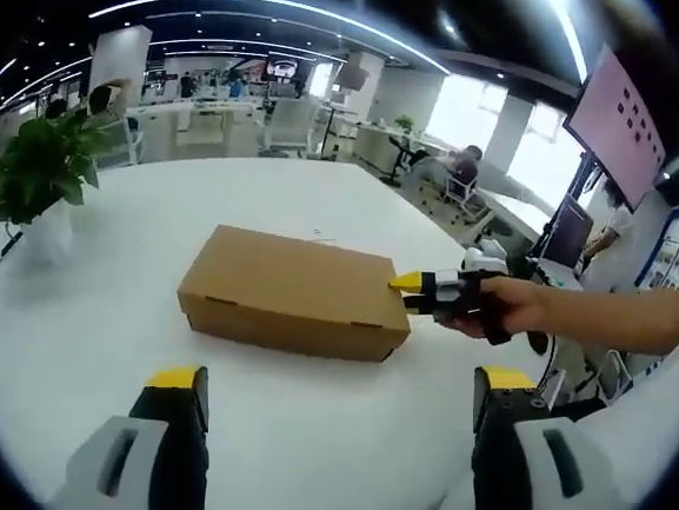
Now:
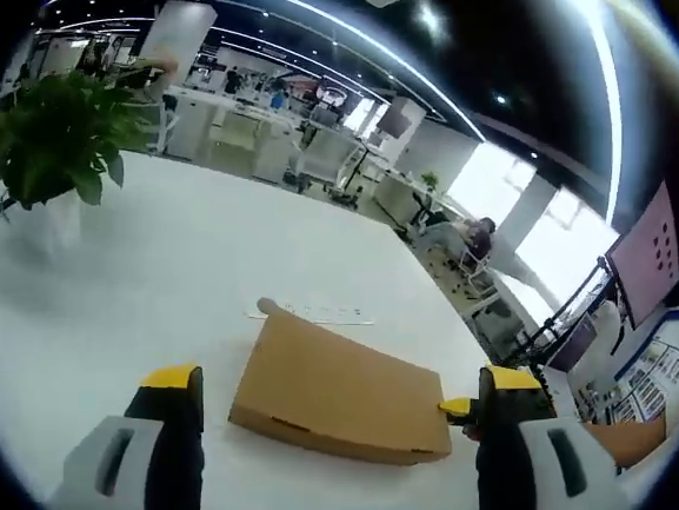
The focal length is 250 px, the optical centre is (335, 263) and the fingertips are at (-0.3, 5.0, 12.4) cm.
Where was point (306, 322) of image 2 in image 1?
[254, 231]
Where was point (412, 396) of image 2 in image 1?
[361, 278]
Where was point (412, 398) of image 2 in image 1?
[361, 280]
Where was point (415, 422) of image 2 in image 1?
[361, 299]
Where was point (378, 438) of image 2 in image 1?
[314, 312]
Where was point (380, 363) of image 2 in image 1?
[327, 254]
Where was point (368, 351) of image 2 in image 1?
[315, 246]
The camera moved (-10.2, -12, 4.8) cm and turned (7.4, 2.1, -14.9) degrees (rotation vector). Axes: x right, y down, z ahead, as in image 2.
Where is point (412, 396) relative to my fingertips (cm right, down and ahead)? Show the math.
Same point in image 1: (361, 278)
Lens distortion: too large to triangulate
Depth ~ 31.4 cm
Right of the camera ~ 11.1 cm
Down from the camera ~ 19.3 cm
From the fingertips = (right, down, depth) - fingertips = (11.1, 19.3, 31.4) - (-0.3, 5.0, 12.4) = (11.4, 14.3, 19.0) cm
Between the fingers? no
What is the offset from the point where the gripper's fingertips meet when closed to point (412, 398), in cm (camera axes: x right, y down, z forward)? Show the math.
Same point in image 1: (361, 280)
Lens distortion: too large to triangulate
Depth ~ 31.0 cm
Right of the camera ~ 11.1 cm
Down from the camera ~ 19.5 cm
From the fingertips = (right, down, depth) - fingertips = (11.1, 19.5, 31.0) - (-0.3, 5.0, 12.4) = (11.4, 14.5, 18.6) cm
Between the fingers? no
